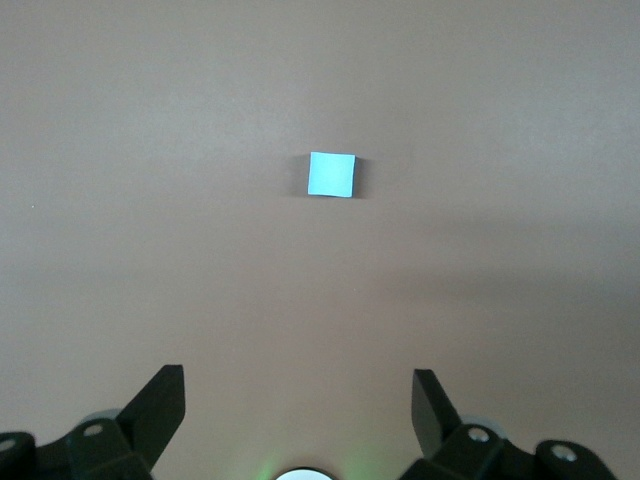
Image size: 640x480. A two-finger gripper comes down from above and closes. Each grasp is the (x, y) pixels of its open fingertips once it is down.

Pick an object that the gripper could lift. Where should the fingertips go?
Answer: [[304, 173], [360, 177]]

